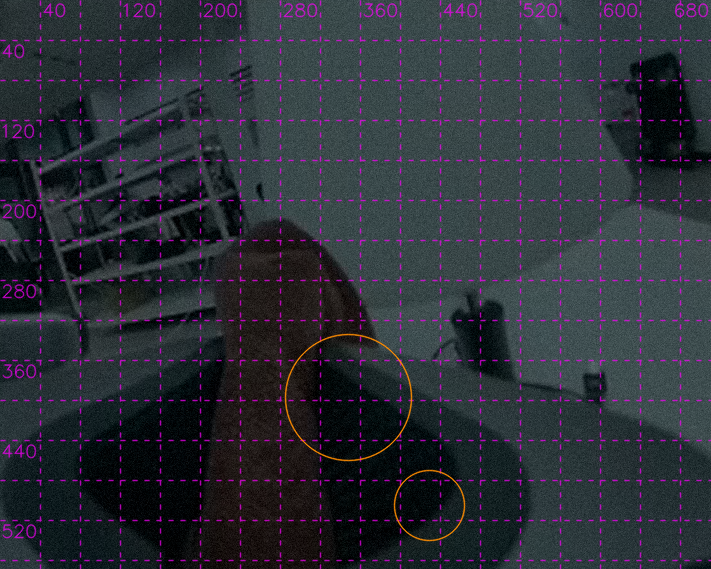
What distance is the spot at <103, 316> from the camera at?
3.69 metres

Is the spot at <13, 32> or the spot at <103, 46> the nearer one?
the spot at <13, 32>

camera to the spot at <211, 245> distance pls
3.13 metres

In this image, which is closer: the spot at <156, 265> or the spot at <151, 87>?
the spot at <156, 265>

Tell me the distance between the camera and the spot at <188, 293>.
3.68 metres

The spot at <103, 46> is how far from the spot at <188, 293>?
2.73 metres

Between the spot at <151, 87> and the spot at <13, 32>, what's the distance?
2.56 metres

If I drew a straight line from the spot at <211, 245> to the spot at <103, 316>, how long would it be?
1.73 metres

